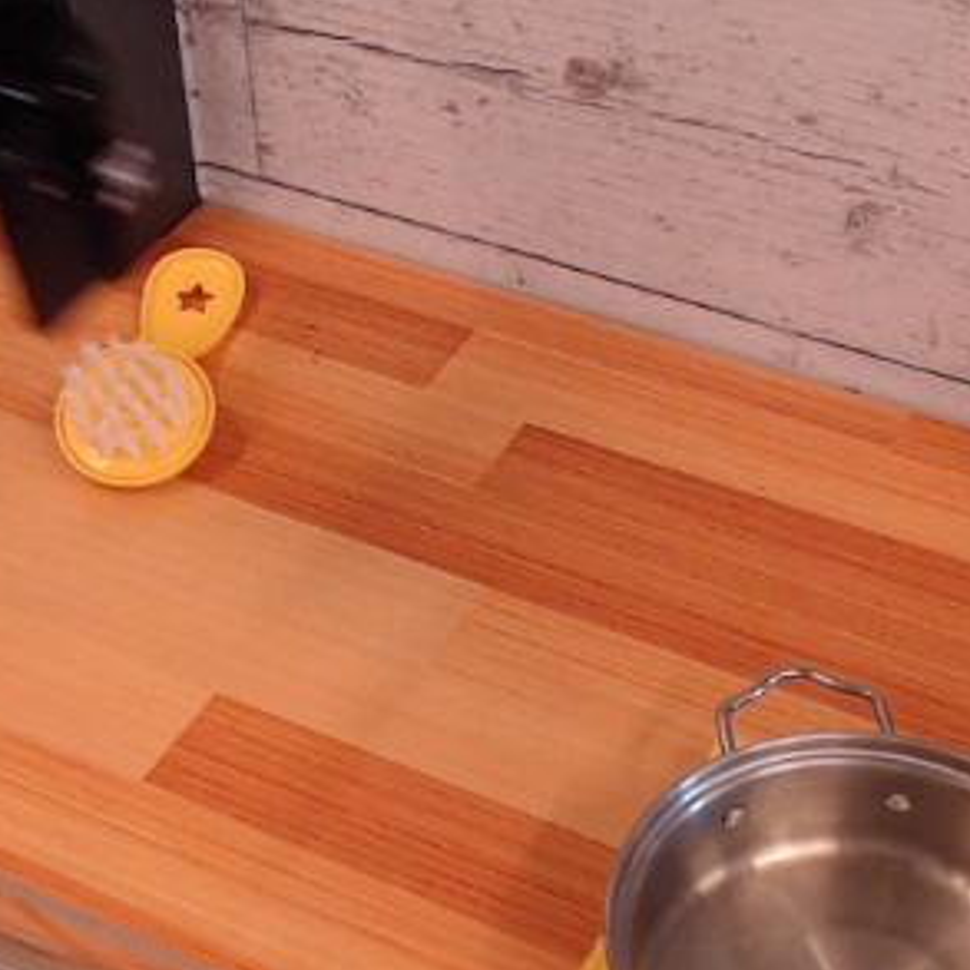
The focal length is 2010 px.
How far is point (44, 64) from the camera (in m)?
0.39
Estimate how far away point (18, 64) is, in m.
0.39
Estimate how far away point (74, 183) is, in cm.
40.6
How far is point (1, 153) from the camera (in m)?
0.40
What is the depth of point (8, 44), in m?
0.39
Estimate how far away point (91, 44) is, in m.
0.39
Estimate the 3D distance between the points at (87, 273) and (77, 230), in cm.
1.2
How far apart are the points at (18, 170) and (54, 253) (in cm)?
2.2
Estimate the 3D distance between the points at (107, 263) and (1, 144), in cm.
5.1
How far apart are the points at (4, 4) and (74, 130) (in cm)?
2.8
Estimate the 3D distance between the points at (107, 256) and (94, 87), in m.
0.06
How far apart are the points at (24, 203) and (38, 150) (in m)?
0.01
